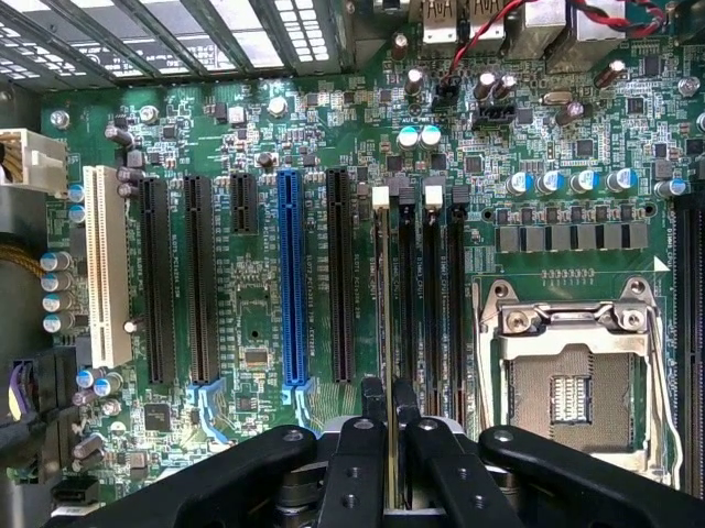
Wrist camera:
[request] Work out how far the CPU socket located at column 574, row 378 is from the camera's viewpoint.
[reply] approx. 18.1 cm
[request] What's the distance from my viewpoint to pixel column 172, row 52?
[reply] approx. 16.6 cm
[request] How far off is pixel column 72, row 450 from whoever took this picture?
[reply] approx. 18.8 cm
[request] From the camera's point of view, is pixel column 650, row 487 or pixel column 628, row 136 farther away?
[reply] pixel column 628, row 136
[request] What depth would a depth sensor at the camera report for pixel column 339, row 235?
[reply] approx. 18.4 cm
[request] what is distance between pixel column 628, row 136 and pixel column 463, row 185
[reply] approx. 7.7 cm
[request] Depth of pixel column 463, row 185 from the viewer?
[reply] approx. 16.7 cm
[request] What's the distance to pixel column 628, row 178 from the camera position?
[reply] approx. 17.2 cm
